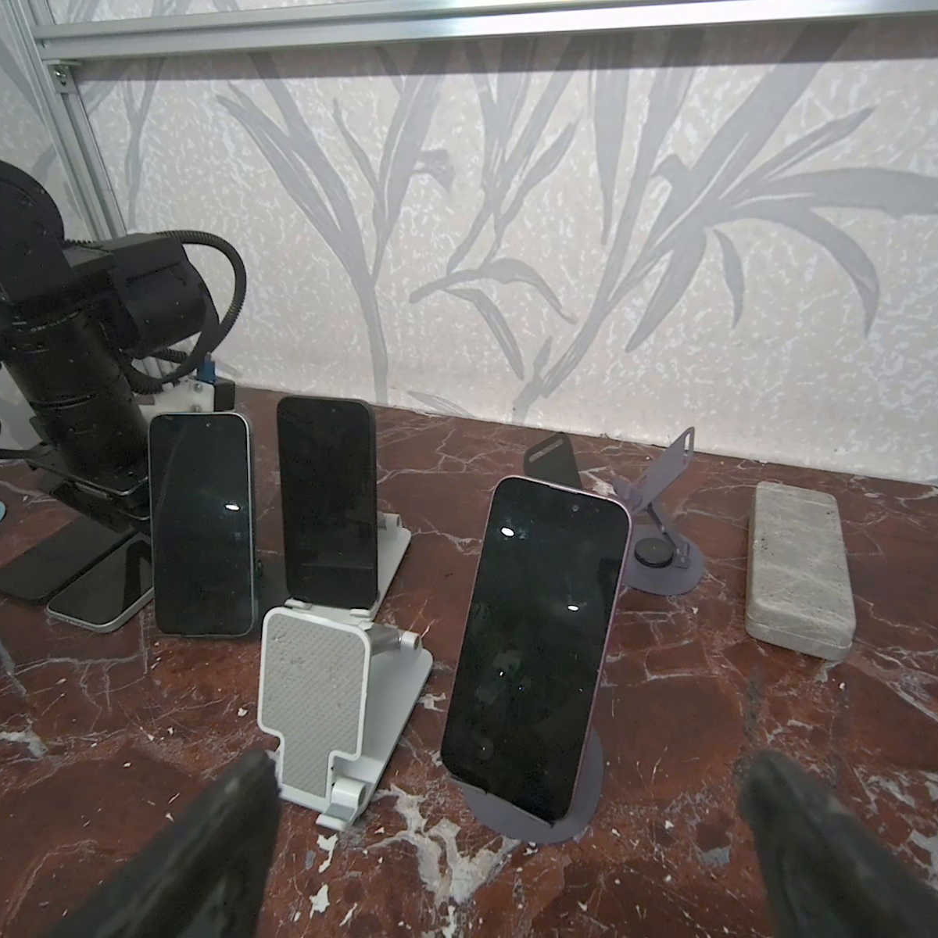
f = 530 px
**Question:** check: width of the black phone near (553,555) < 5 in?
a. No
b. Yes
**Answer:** b. Yes

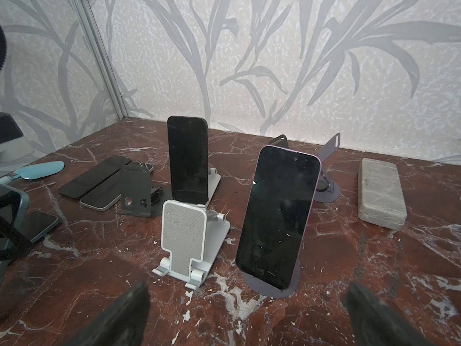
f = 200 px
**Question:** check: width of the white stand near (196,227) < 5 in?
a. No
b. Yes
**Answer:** b. Yes

